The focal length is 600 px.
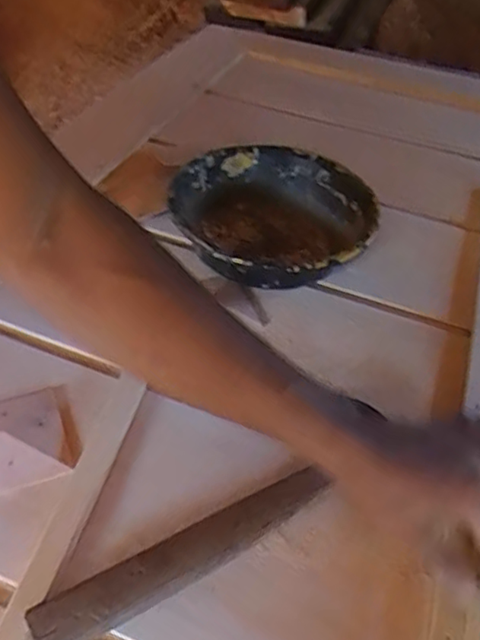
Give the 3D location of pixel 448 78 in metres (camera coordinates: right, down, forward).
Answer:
(0.396, -0.459, 1.111)

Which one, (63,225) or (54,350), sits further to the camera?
(54,350)

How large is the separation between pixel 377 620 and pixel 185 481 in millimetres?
176

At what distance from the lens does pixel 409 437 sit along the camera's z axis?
438 mm

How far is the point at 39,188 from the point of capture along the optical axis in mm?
345

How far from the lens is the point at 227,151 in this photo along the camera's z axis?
2.505 feet

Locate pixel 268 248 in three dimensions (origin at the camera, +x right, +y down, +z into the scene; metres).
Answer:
(0.035, -0.086, 0.723)

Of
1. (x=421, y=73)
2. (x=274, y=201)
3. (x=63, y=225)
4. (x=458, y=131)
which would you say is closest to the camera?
(x=63, y=225)

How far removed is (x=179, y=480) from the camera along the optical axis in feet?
1.657

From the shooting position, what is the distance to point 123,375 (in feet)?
1.911

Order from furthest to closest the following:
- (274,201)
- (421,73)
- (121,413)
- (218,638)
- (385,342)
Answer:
(421,73) > (274,201) > (385,342) > (121,413) > (218,638)

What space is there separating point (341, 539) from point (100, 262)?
0.282 m

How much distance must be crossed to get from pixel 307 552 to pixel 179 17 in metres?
2.108

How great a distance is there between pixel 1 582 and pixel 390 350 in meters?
0.427

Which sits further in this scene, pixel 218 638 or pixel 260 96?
pixel 260 96

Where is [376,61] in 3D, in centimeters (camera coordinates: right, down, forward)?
(25.3, -48.1, 109.0)

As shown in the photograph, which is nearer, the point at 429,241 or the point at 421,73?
the point at 429,241

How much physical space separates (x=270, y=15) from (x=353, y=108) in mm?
863

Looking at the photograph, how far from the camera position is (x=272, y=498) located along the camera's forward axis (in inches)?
18.88

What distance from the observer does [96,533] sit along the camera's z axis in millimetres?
472

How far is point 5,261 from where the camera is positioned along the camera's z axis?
0.357 metres

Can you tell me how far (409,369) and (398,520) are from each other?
0.868 ft

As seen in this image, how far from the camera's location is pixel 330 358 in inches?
25.83
